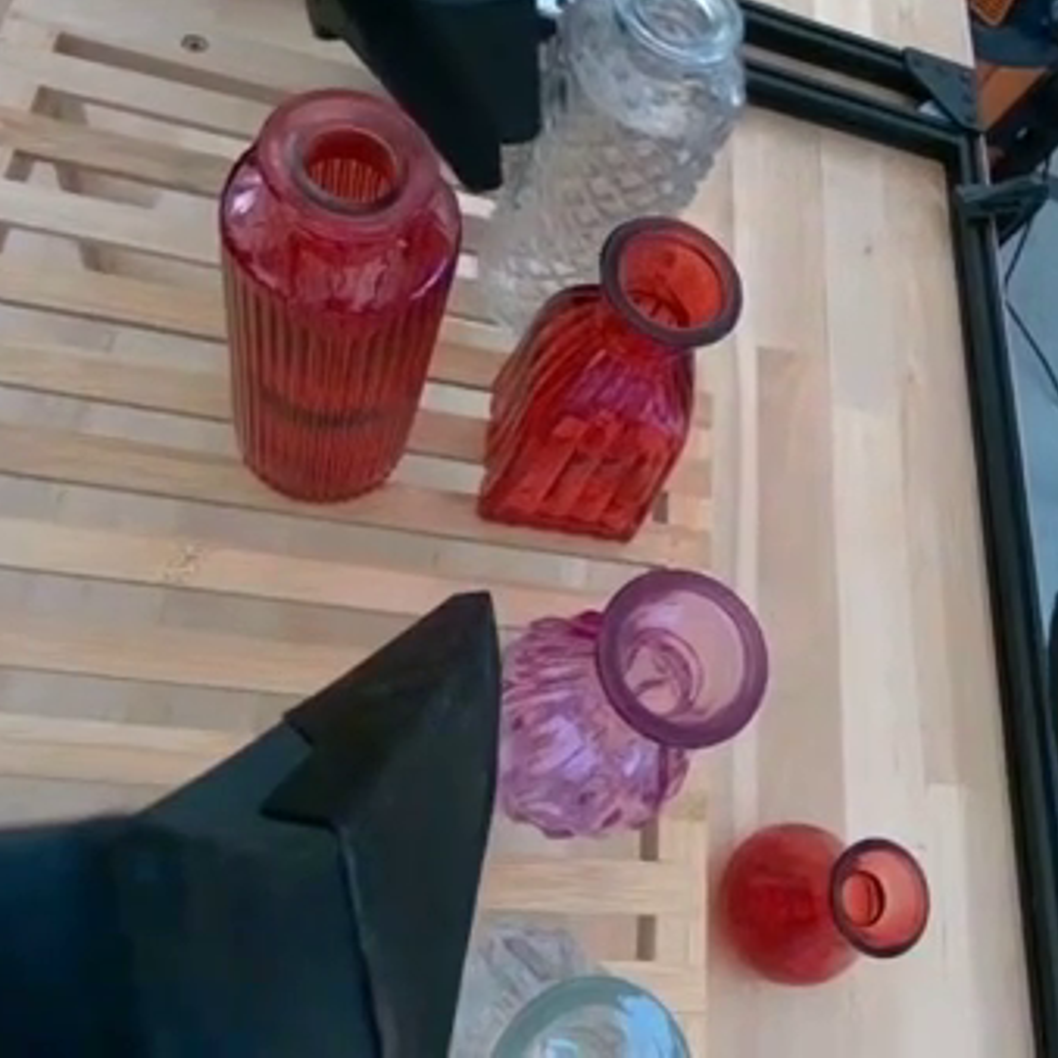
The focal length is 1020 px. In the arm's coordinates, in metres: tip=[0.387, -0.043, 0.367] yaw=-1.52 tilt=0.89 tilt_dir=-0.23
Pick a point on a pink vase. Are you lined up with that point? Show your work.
Pink vase: at (628, 700)
Going straight down, the gripper lands at: (461, 885)
Offset right in the picture: about 0.011 m
Offset up in the picture: about 0.022 m
Picture right, in the arm's axes = (cos(yaw), sin(yaw)) = (cos(-1.52), sin(-1.52)) = (0.051, -0.999)
Picture up, in the arm's axes = (-sin(yaw), cos(yaw)) = (0.999, 0.051)
Move = offset right * picture right + offset up * picture up = 0.011 * (0.051, -0.999) + 0.022 * (0.999, 0.051) = (0.023, -0.010) m
Goal = tip + move = (0.387, -0.043) + (0.023, -0.010) = (0.410, -0.053) m
Length of the move = sqrt(0.023^2 + (-0.010)^2) = 0.025 m
Lined up (within 0.02 m)? 0.025 >= 0.02, so no
